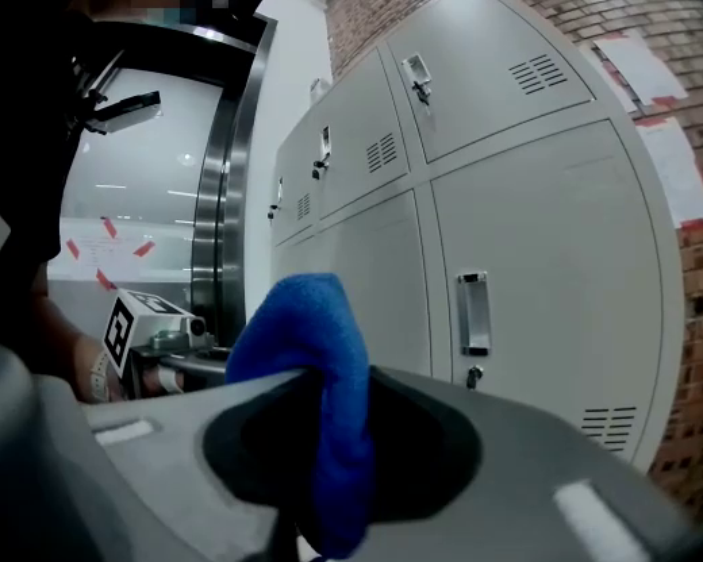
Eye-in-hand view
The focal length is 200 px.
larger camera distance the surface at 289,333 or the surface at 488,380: the surface at 488,380
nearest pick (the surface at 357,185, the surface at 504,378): the surface at 504,378
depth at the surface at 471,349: 0.243 meters
